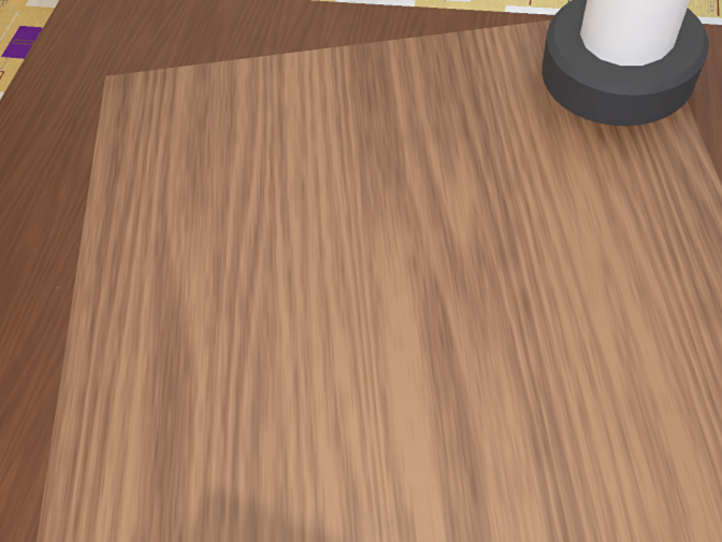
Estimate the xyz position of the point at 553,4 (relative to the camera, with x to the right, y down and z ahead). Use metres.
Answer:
(0.364, -0.502, 1.453)

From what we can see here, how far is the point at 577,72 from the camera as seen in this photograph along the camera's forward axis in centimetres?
47.0

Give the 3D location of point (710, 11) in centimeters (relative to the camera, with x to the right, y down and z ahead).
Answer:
(63.5, -47.1, 140.8)

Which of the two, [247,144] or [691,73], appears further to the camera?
[247,144]

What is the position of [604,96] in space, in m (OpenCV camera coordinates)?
(0.147, -0.106, 0.466)

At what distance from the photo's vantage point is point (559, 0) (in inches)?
57.41

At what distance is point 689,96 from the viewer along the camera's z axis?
487mm

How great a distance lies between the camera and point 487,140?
49.2cm

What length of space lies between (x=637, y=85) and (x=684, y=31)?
56 mm

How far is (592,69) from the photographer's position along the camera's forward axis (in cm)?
46.8

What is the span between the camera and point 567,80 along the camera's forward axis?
0.476m

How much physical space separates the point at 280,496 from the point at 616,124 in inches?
11.95

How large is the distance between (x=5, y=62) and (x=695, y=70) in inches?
55.78

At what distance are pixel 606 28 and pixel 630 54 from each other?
22 mm

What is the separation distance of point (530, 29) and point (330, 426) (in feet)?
1.046

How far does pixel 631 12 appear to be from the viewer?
436mm

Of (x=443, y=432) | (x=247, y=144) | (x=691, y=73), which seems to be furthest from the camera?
(x=247, y=144)

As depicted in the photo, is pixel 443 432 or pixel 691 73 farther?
pixel 691 73

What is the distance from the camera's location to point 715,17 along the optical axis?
4.590 ft

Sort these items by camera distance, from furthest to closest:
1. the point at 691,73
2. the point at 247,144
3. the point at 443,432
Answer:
the point at 247,144
the point at 691,73
the point at 443,432

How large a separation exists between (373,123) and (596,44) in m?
0.146

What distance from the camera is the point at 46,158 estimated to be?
516mm
